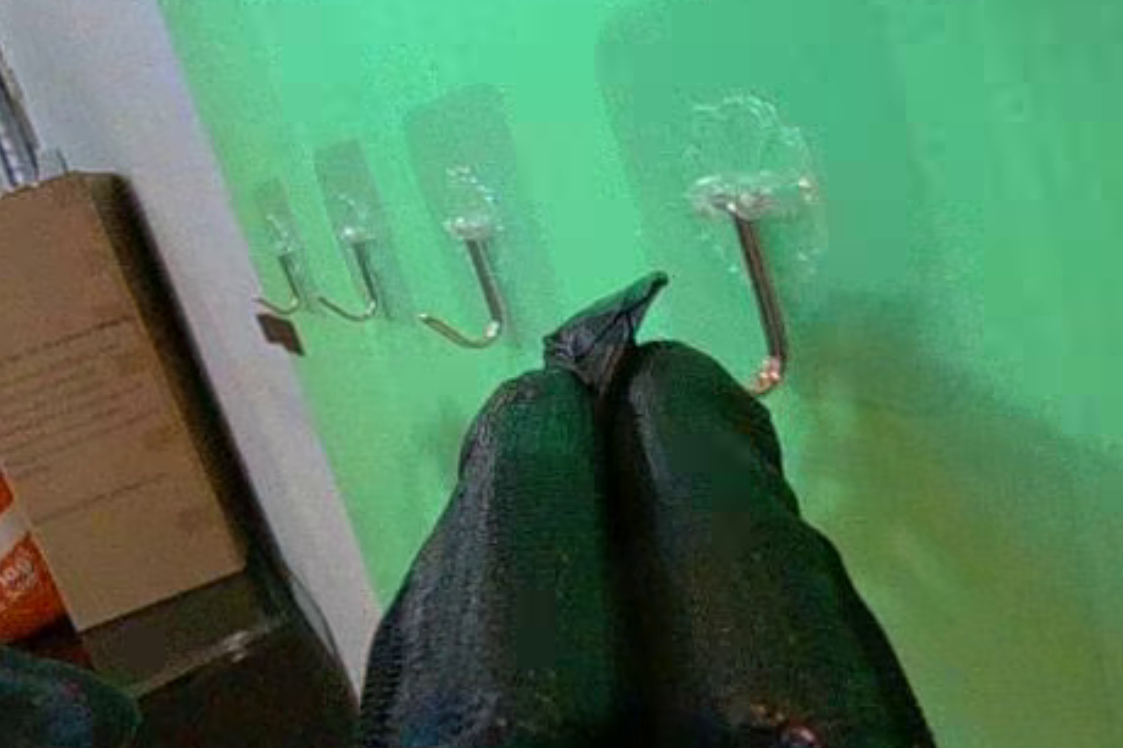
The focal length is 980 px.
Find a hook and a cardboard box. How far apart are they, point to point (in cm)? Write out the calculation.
Hook: at (476, 244), depth ≈ 21.3 cm
Cardboard box: at (47, 303), depth ≈ 86.3 cm
Offset across the image ≈ 40.6 cm
Depth offset = 86.3 - 21.3 = 65.0 cm
Straight-line distance = √(offset across the image² + depth offset²) = √(40.6² + 65.0²) = 76.6 cm
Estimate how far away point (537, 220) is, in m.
0.19
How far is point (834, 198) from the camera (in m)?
0.11
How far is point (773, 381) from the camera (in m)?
0.13
